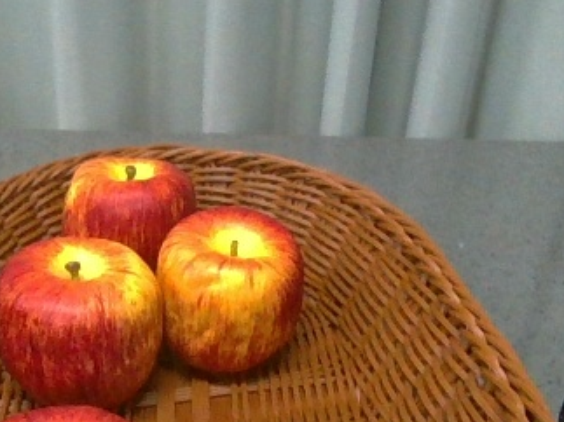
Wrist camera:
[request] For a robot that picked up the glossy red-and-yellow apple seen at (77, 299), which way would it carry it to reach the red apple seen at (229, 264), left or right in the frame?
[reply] Right
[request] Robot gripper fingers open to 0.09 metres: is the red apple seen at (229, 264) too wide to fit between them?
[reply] No
